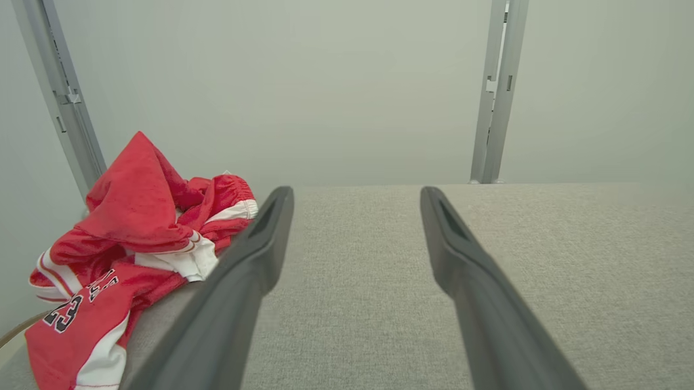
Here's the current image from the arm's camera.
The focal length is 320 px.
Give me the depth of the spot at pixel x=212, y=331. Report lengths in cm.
6.2 cm from the camera.

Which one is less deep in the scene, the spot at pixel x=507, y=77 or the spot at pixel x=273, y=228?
The spot at pixel x=273, y=228 is closer.

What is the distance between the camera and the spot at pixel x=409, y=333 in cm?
The camera is 26.3 cm from the spot at pixel x=409, y=333.

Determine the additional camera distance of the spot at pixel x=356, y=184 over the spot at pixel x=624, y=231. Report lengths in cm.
Close to 45.4 cm.

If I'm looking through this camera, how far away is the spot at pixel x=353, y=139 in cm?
Around 77.8 cm.

